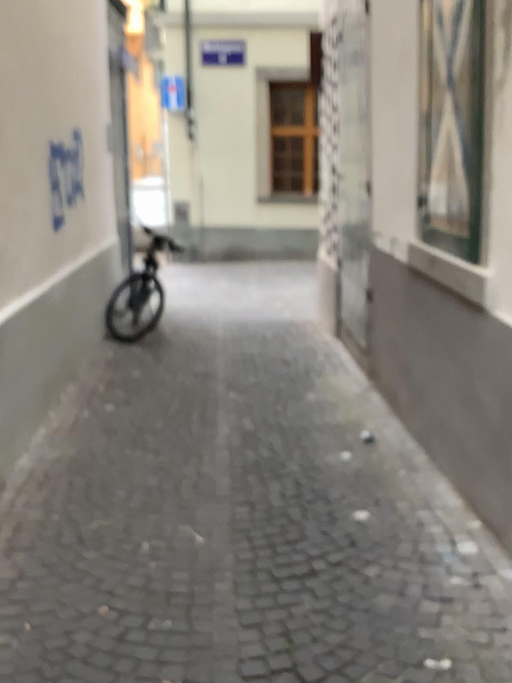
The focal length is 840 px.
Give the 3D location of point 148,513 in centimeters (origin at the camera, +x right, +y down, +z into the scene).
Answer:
(-47, 74, 368)

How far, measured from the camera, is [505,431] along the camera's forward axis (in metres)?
3.18

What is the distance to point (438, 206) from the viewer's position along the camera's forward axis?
4060mm

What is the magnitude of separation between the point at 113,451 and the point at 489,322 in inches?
82.4

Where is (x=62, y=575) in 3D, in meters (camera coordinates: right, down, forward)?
(-0.70, 0.85, 3.09)

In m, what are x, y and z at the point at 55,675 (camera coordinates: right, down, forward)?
(-0.58, 0.97, 2.48)

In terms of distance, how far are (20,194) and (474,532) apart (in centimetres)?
293

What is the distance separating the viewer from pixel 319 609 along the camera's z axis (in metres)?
2.85

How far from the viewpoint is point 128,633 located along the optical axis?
107 inches

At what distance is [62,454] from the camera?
4322 millimetres

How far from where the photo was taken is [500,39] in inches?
122

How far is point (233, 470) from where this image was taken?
13.8 feet

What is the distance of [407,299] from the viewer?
15.1 ft

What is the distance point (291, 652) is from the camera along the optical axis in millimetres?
2606

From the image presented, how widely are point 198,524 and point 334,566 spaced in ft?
2.24

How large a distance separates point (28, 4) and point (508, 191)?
10.2 ft
